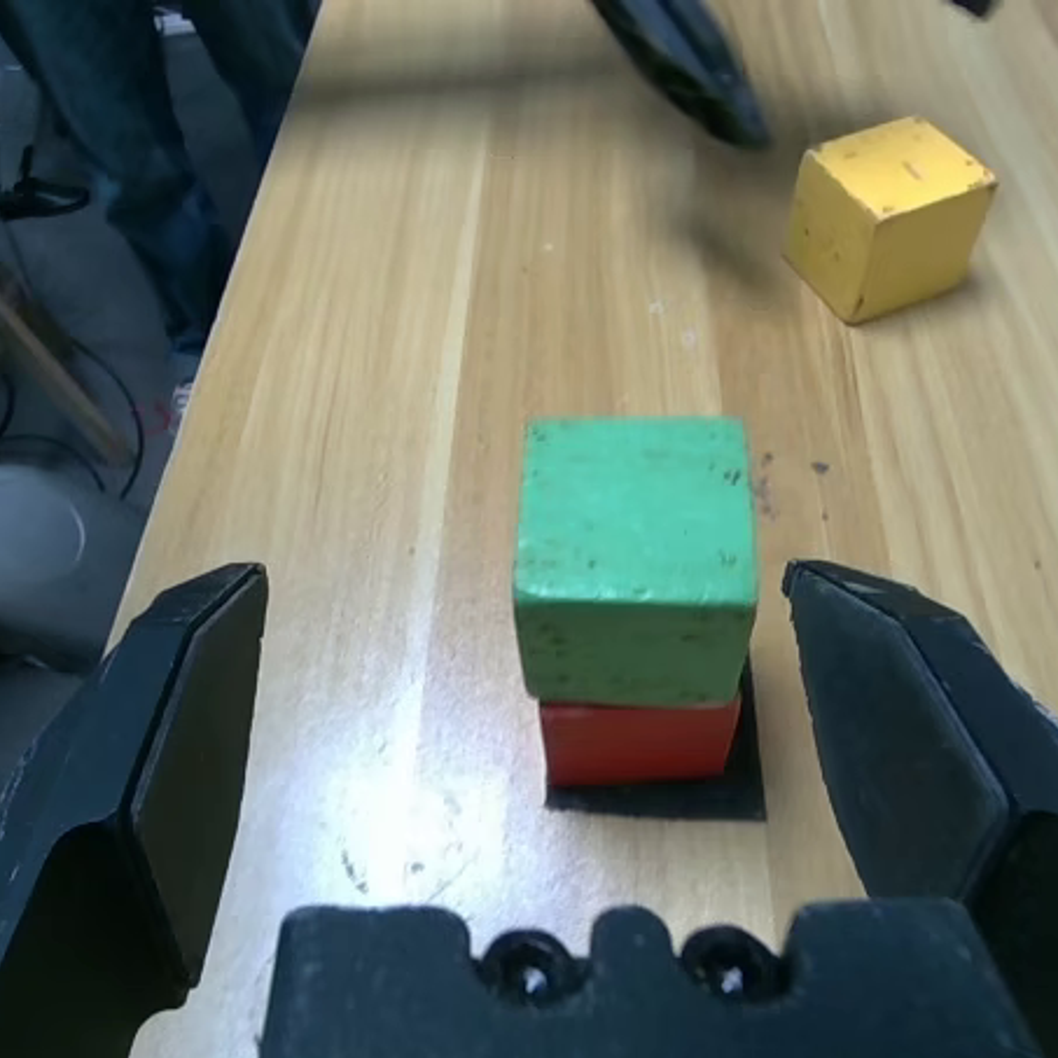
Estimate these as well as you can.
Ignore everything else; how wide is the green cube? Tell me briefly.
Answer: Approximately 3.8 centimeters.
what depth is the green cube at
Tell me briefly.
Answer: Somewhere near 14.6 centimeters.
